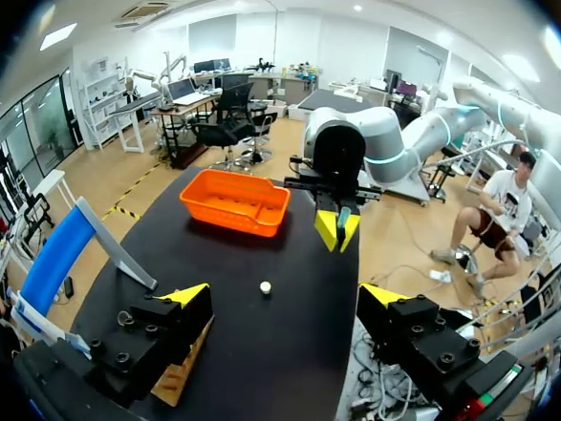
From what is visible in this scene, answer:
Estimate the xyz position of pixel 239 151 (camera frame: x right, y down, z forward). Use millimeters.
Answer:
(-527, -761, 2497)

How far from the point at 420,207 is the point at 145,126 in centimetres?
498.5

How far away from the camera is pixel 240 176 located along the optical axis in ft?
1.952

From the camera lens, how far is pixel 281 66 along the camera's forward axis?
406.2cm

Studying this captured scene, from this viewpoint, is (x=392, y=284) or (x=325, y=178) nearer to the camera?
(x=325, y=178)

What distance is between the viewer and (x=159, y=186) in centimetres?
191.2

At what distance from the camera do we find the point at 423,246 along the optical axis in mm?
1477

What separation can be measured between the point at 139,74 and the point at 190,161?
1.429 m

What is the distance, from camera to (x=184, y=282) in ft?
1.423

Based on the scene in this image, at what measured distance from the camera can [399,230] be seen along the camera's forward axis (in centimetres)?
161.1

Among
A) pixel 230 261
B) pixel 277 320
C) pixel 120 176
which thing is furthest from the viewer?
pixel 120 176

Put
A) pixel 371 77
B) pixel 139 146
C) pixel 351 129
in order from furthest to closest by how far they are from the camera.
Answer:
pixel 371 77, pixel 139 146, pixel 351 129

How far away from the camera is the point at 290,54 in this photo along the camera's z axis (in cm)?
380.6

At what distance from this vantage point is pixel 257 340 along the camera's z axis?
353 millimetres

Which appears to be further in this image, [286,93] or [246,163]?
[286,93]

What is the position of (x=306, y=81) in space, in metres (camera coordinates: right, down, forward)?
(0.449, -2.298, 3.069)

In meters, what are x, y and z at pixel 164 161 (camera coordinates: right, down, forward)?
(-1.494, -0.634, 2.270)

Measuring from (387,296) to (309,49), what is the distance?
521.1cm

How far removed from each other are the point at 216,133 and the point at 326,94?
137.0cm

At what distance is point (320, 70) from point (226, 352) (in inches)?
202.87

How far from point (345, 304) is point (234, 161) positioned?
2087mm

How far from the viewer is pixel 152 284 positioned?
40.2cm

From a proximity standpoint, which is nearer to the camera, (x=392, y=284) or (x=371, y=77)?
(x=392, y=284)
